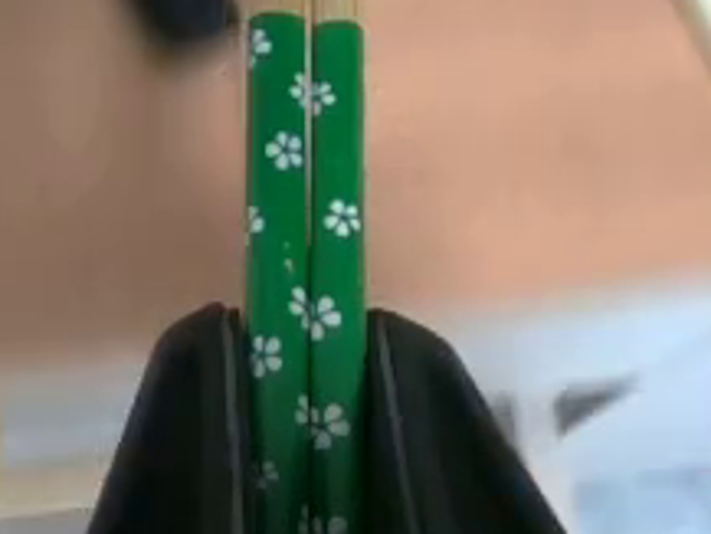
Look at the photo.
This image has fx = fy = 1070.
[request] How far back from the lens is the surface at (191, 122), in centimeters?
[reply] 22.4
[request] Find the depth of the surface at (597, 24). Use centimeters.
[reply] 23.8
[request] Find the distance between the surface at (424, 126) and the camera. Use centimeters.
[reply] 22.8
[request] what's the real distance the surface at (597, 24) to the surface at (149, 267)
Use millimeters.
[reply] 107
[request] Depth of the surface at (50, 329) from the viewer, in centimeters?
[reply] 20.6
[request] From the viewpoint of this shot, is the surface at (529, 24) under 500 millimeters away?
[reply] yes
